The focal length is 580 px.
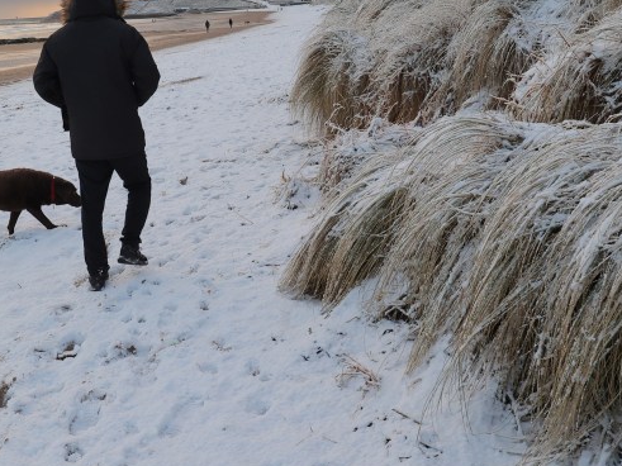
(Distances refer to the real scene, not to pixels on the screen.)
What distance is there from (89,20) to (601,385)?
11.7ft

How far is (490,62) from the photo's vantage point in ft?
14.8

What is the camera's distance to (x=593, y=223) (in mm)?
2278

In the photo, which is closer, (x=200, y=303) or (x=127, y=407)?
(x=127, y=407)

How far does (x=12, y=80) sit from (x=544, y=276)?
2218 cm

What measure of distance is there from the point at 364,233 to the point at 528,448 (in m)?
1.41

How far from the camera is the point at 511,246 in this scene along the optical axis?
2.47 m

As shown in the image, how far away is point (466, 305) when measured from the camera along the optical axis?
2.58 meters

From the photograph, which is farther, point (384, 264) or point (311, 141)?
point (311, 141)

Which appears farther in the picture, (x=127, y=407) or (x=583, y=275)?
(x=127, y=407)

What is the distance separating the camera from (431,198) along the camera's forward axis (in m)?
2.92

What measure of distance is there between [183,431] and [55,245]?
305 cm

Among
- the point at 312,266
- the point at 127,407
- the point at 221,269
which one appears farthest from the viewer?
the point at 221,269

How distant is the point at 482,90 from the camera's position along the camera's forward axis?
15.1 feet

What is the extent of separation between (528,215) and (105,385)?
2.32 metres

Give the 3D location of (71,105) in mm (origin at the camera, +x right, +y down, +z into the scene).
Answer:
(-1678, -890, 3820)

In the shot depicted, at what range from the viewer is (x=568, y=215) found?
2.34 m

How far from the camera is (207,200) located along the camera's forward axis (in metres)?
5.64

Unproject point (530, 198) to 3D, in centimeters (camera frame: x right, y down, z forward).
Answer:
(89, -15, 244)

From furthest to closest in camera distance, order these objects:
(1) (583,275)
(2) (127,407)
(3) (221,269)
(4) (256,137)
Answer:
1. (4) (256,137)
2. (3) (221,269)
3. (2) (127,407)
4. (1) (583,275)

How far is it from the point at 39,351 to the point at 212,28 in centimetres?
4705

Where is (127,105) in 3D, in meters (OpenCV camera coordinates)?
(-1.30, -0.90, 3.88)

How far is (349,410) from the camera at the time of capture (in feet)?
9.09
